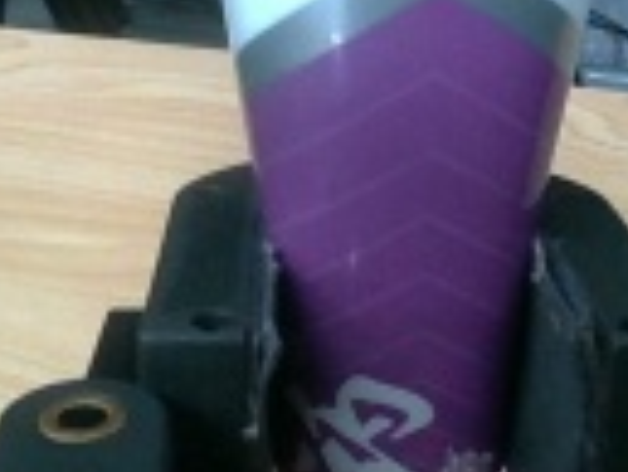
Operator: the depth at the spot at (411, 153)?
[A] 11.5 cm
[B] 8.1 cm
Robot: B
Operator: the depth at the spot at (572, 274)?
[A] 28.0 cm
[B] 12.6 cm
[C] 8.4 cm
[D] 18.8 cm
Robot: C
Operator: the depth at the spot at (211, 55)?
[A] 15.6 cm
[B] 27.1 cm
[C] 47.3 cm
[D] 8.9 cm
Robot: C
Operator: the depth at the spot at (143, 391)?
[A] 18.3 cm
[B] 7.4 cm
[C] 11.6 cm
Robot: B
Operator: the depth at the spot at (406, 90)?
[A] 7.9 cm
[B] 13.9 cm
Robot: A
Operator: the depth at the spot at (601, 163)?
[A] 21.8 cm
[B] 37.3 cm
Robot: B
